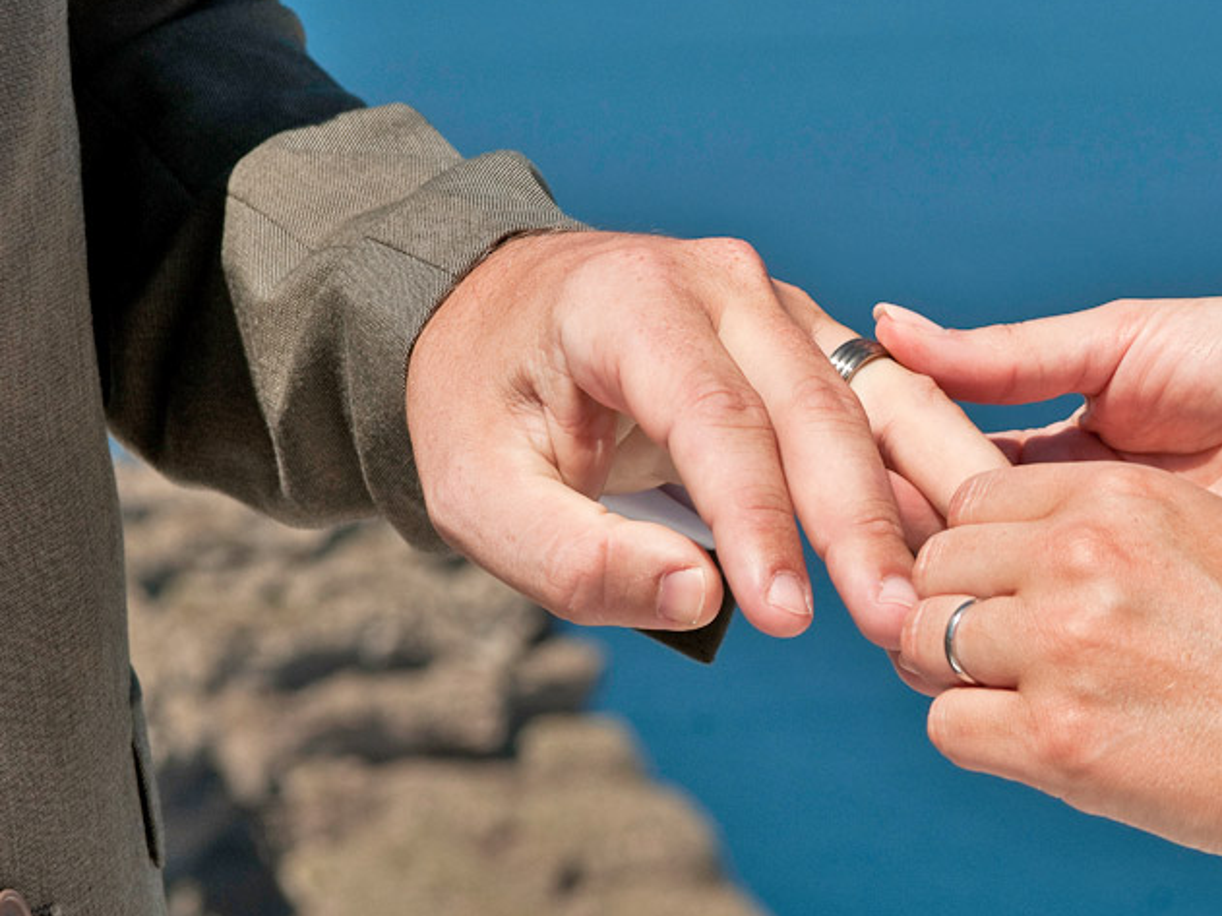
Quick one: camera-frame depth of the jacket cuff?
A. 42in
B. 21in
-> B
